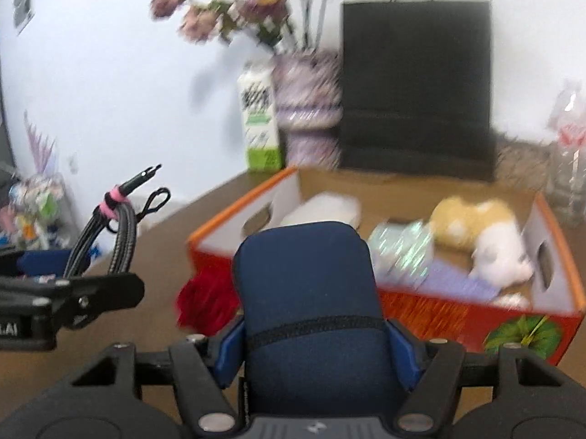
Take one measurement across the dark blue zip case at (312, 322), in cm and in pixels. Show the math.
Real size ≈ 4.8 cm
Edge pixels: (245, 330), (382, 314)
Size in the image = √((382 - 245)² + (330 - 314)²) = 138 px
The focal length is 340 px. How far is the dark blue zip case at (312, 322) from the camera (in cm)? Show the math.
Depth = focal length × real size / size in the image = 340 × 4.8 / 138 = 11.8 cm
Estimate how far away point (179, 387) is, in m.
0.07
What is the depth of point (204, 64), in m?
0.76
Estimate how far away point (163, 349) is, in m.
0.28
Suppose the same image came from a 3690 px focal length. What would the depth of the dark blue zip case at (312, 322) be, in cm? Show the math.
Depth = focal length × real size / size in the image = 3690 × 4.8 / 138 = 128.3 cm
